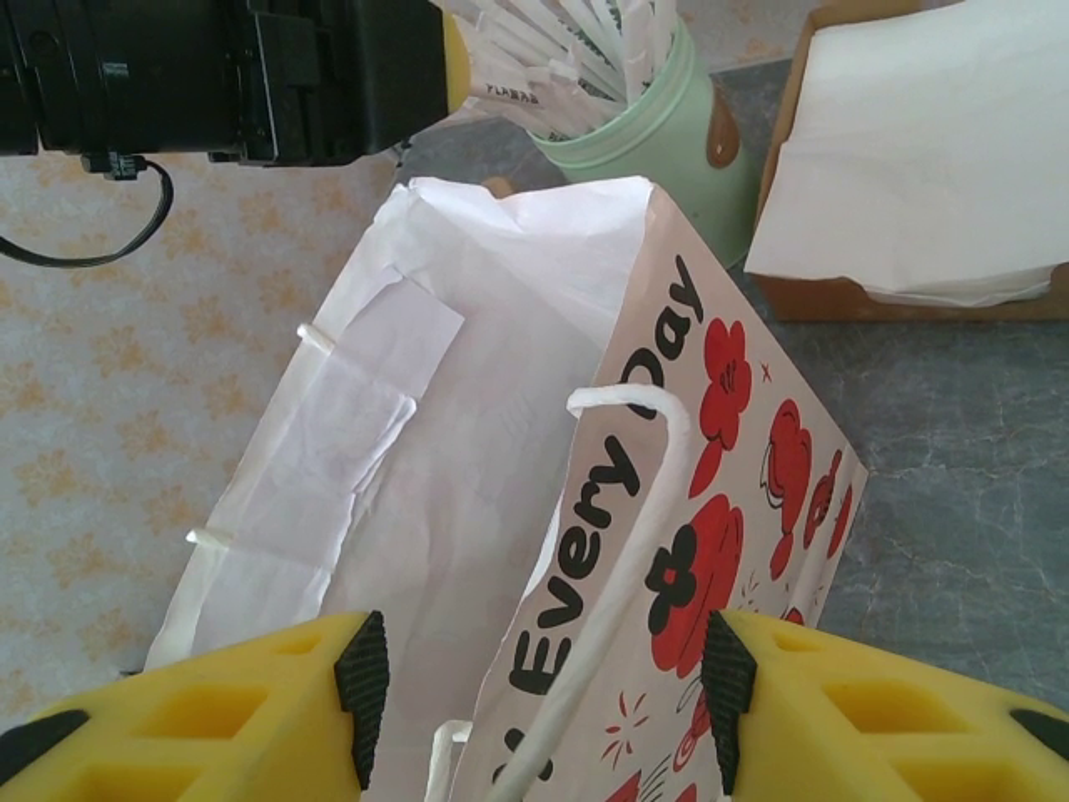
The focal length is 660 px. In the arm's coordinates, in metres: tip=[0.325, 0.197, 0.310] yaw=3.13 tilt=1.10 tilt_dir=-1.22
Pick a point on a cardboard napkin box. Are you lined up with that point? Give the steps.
Cardboard napkin box: pixel (795, 299)
Spot straight below the gripper: (906, 733)
Gap right in the image ~ 0.003 m
Gap up in the image ~ 0.229 m
Image right, in the arm's axes = (cos(yaw), sin(yaw)) = (cos(3.13), sin(3.13)) = (-1.000, 0.012)
Image up, in the arm's axes = (-sin(yaw), cos(yaw)) = (-0.012, -1.000)
Move = gap right * image right + gap up * image up = 0.003 * (-1.000, 0.012) + 0.229 * (-0.012, -1.000) = (-0.006, -0.229) m
New position = tip + move = (0.325, 0.197) + (-0.006, -0.229) = (0.319, -0.032) m
Distance to move = sqrt((-0.006)**2 + (-0.229)**2) = 0.229 m
Lined up (within 0.02 m)? 0.229 >= 0.02, so no
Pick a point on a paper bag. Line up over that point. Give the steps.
Paper bag: pixel (762, 513)
Spot straight below the gripper: (906, 733)
Gap right in the image ~ -0.007 m
Gap up in the image ~ 0.063 m
Image right, in the arm's axes = (cos(yaw), sin(yaw)) = (cos(3.13), sin(3.13)) = (-1.000, 0.012)
Image up, in the arm's axes = (-sin(yaw), cos(yaw)) = (-0.012, -1.000)
Move = gap right * image right + gap up * image up = -0.007 * (-1.000, 0.012) + 0.063 * (-0.012, -1.000) = (0.006, -0.063) m
New position = tip + move = (0.325, 0.197) + (0.006, -0.063) = (0.331, 0.134) m
Distance to move = sqrt(0.006**2 + (-0.063)**2) = 0.063 m
Lined up before moving (within 0.02 m)? 0.063 >= 0.02, so no
